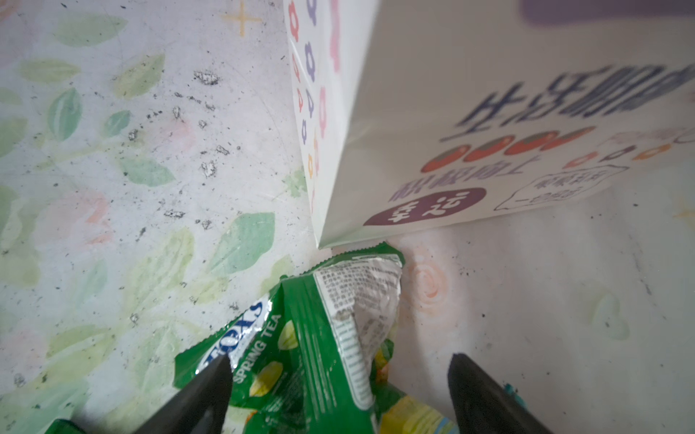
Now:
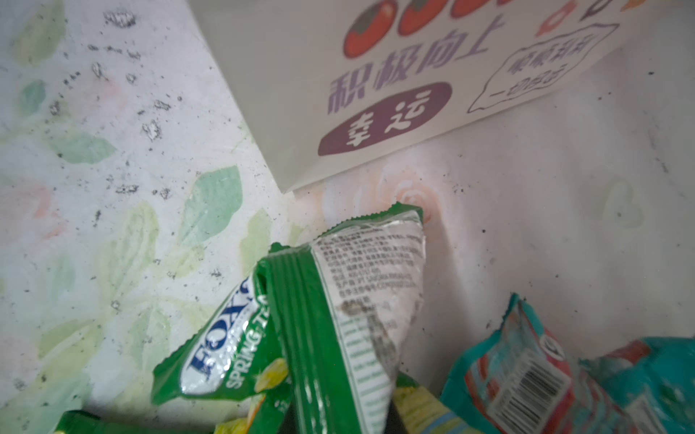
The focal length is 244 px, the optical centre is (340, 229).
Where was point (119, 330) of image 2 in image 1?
[131, 344]
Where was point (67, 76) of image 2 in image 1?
[151, 112]
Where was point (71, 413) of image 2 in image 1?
[61, 422]
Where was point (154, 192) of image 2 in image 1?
[197, 221]
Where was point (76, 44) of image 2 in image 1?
[165, 89]
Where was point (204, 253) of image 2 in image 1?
[227, 285]
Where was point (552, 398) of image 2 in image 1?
out of view
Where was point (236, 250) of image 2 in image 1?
[257, 288]
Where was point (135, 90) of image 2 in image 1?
[204, 134]
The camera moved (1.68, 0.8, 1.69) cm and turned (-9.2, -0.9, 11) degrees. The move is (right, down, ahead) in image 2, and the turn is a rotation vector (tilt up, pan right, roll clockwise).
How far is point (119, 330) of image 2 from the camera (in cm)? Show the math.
In image 1: (131, 344)
Lens distortion: small, but non-square pixels can throw off triangulation
Estimated depth ~ 14.1 cm
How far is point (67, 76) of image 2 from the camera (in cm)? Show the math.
In image 1: (151, 112)
Lens distortion: small, but non-square pixels can throw off triangulation
Estimated depth ~ 14.7 cm
